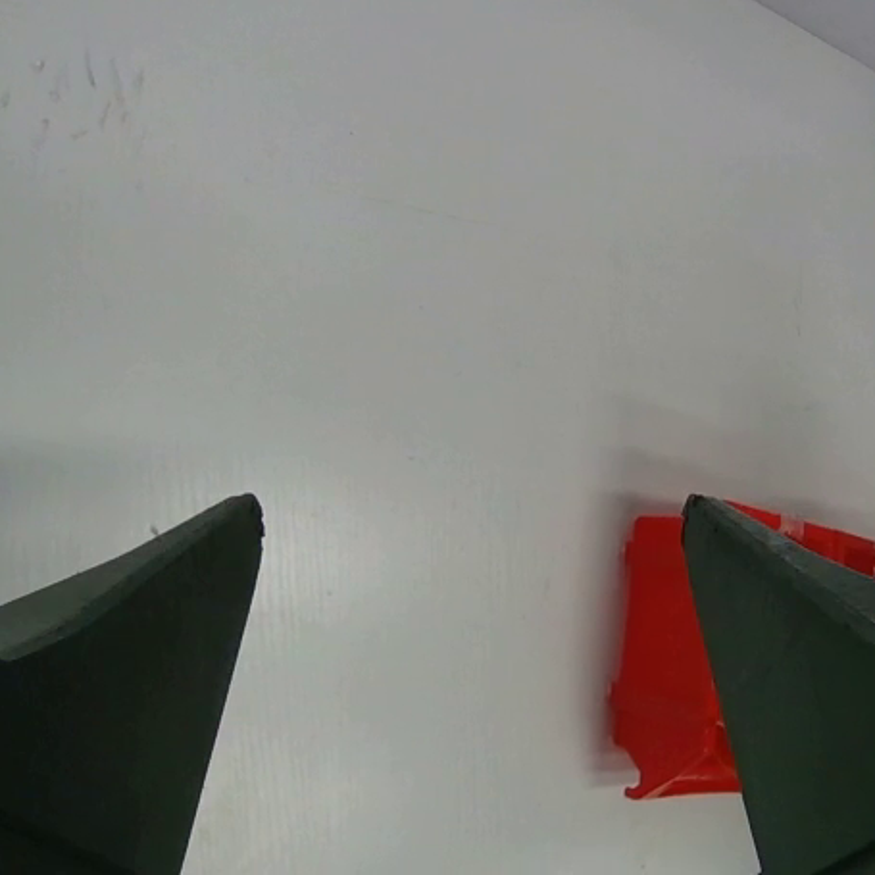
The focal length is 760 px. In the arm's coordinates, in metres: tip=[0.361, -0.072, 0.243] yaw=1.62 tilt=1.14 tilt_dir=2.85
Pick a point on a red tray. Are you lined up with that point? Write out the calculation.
Red tray: at (675, 683)
Where the gripper would land, going straight down: (165, 524)
Offset right in the image ≈ 0.277 m
Offset up in the image ≈ -0.091 m
Image right, in the arm's axes = (cos(yaw), sin(yaw)) = (cos(1.62), sin(1.62)) = (-0.049, 0.999)
Image up, in the arm's axes = (-sin(yaw), cos(yaw)) = (-0.999, -0.049)
Move = offset right * image right + offset up * image up = 0.277 * (-0.049, 0.999) + (-0.091) * (-0.999, -0.049) = (0.077, 0.281) m
Target = tip + move = (0.361, -0.072) + (0.077, 0.281) = (0.438, 0.209) m
Length of the move = sqrt(0.077^2 + 0.281^2) = 0.291 m
Lined up (within 0.02 m)? 0.291 >= 0.02, so no
